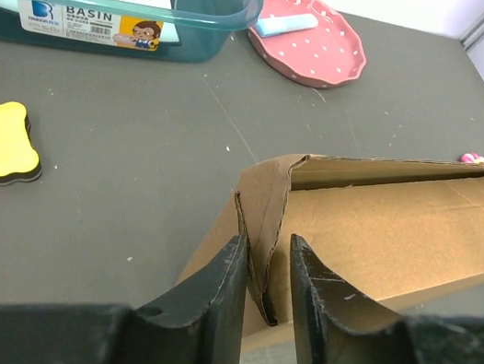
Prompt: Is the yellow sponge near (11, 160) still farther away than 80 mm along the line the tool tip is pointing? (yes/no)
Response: Yes

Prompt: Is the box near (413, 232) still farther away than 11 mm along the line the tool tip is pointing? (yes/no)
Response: Yes

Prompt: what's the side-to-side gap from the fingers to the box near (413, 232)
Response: 3.0 in right

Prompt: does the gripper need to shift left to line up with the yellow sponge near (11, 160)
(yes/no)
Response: Yes

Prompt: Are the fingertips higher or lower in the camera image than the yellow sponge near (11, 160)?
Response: Lower

